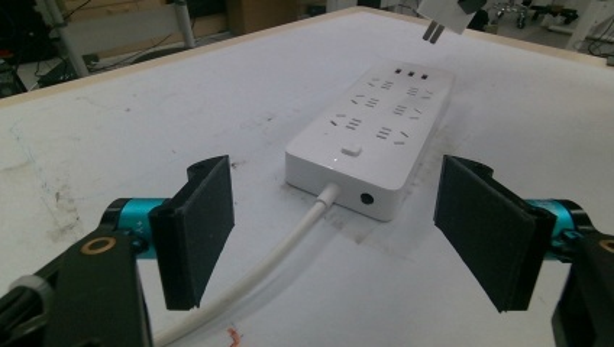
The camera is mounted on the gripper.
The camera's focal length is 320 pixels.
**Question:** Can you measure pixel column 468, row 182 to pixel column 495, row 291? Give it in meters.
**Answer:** Straight line: 0.031 m.

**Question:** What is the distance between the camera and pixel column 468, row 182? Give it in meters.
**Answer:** That's 0.094 m.

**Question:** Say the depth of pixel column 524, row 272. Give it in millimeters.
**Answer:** The camera is 73 mm from pixel column 524, row 272.

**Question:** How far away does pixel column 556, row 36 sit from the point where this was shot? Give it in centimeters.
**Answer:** Depth: 250.4 cm.

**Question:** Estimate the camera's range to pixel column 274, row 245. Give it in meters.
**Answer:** Roughly 0.197 m from the viewpoint.

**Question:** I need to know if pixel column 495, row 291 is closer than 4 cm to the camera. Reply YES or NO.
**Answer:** NO.

